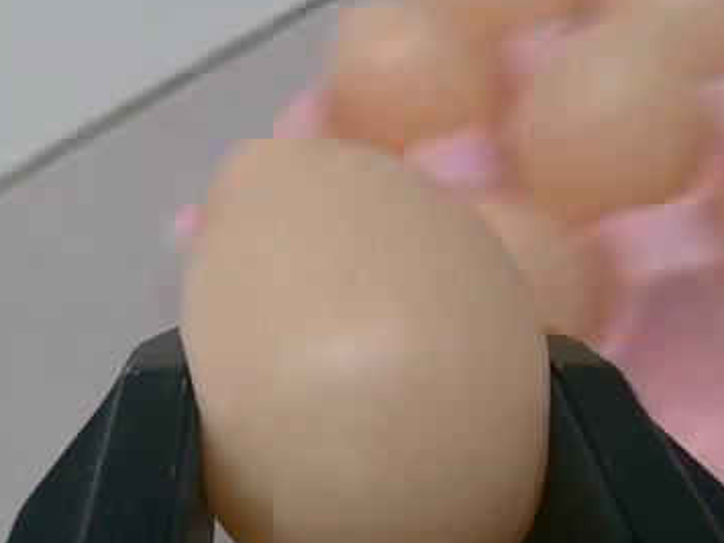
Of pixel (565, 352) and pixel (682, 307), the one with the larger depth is pixel (682, 307).
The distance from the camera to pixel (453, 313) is 73 millimeters.
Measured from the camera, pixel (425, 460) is 69 millimeters away.
